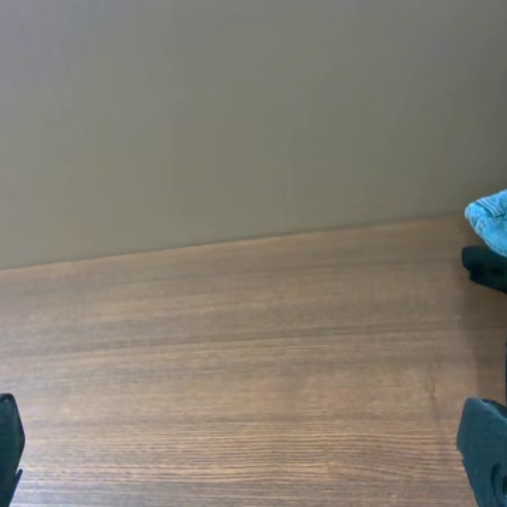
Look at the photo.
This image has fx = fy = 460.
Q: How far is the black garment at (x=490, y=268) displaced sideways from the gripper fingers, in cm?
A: right: 23.3
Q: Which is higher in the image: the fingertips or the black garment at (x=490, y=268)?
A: the black garment at (x=490, y=268)
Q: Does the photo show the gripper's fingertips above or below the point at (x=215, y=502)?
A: above
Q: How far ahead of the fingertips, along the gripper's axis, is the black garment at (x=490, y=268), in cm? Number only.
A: 32.9
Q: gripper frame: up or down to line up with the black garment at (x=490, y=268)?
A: down
